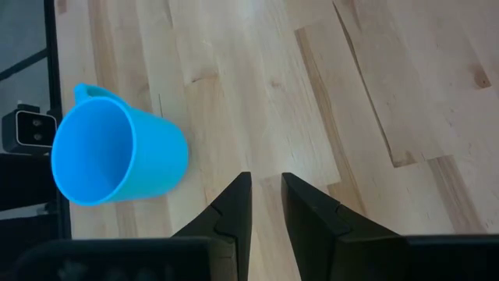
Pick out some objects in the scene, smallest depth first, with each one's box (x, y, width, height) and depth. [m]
- blue plastic cup: [51, 84, 138, 121], 0.248 m
- black power outlet box: [2, 104, 55, 51], 0.291 m

